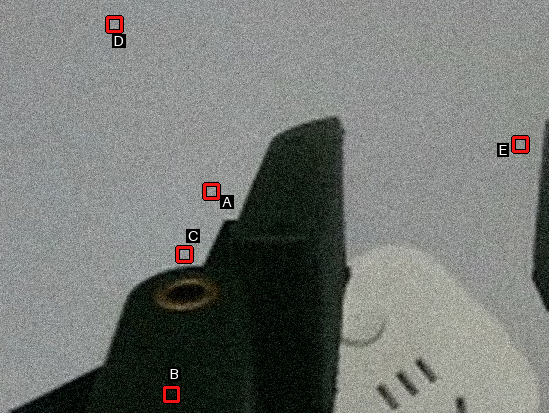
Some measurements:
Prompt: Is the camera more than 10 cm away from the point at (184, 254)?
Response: Yes

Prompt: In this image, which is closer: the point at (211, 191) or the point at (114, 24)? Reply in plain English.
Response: The point at (211, 191) is nearer.

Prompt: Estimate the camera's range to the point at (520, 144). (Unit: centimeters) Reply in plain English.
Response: The camera is 27.7 cm from the point at (520, 144).

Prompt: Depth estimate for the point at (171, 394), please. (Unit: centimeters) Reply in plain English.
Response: Looks like 6.5 cm.

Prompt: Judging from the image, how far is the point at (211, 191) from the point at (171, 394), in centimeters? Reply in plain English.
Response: I get 21.2 cm.

